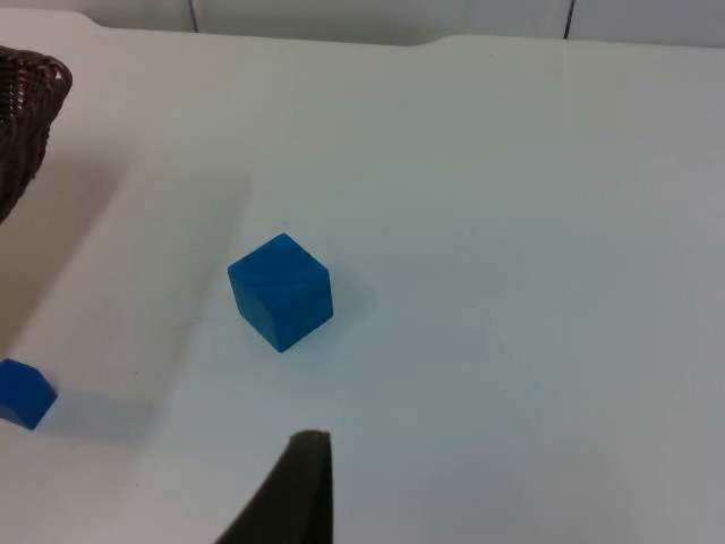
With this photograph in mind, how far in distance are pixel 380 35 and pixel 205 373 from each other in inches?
17.76

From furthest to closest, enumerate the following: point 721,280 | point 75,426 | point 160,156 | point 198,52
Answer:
point 198,52 → point 160,156 → point 721,280 → point 75,426

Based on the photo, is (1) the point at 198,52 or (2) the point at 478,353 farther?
(1) the point at 198,52

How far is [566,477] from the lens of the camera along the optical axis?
40.5cm

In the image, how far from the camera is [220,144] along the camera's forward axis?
611 mm

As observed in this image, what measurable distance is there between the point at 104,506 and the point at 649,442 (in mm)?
323

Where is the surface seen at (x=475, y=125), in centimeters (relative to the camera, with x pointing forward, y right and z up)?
(62.3, 10.2, 15.0)

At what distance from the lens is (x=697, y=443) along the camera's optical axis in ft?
1.370

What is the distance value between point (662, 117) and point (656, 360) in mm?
273

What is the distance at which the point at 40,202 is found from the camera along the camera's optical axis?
568 mm

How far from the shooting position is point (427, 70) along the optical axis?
678 millimetres

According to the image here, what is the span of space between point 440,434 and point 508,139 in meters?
0.298

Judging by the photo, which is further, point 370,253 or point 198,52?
point 198,52

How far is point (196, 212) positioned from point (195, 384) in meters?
0.164

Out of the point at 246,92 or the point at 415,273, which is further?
the point at 246,92

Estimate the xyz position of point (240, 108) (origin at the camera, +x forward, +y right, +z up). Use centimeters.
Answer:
(64.4, -11.2, 17.1)

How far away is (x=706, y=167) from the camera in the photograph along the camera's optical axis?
58.0cm

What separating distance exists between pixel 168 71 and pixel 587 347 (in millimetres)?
477

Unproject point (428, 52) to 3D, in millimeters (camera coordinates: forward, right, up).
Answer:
(698, 68, 241)

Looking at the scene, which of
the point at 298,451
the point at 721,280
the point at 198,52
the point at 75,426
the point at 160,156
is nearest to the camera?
the point at 298,451

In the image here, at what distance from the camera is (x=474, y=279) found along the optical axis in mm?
506

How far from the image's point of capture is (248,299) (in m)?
0.451

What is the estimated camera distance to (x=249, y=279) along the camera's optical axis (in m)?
0.446
